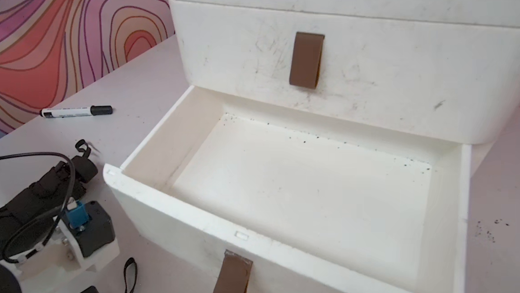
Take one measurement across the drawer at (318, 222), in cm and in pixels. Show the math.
Real span ≈ 25.1 cm
Opposite edges: (104, 176), (465, 254)
Span in the image = √((465 − 104)² + (254 − 176)²) = 369 px
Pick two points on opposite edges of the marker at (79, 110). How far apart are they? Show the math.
Real span ≈ 14.1 cm
Opposite edges: (40, 113), (112, 109)
Span in the image = √((112 − 40)² + (113 − 109)²) = 72 px
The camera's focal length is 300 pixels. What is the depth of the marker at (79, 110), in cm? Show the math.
Distance = focal length × real span / span in the image = 300 × 14.1 / 72 = 58.8 cm
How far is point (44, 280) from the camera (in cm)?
20.9
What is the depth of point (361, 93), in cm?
22.7
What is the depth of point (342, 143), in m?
0.319
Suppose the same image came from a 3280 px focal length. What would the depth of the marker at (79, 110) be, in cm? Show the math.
Distance = focal length × real span / span in the image = 3280 × 14.1 / 72 = 642.3 cm
